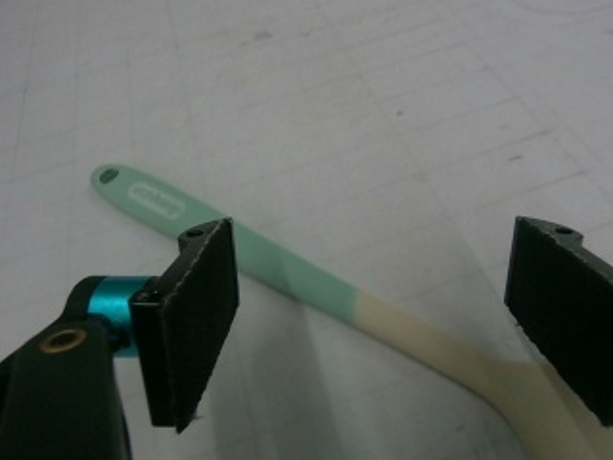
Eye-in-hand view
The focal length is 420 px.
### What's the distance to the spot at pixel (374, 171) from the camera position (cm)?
14.1cm.

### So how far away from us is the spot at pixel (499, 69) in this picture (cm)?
16.0cm.

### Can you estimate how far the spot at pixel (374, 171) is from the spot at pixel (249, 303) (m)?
0.061m.

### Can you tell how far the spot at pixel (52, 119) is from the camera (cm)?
18.4cm.

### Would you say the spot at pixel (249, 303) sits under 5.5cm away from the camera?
No.

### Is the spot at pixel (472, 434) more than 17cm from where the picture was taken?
No.

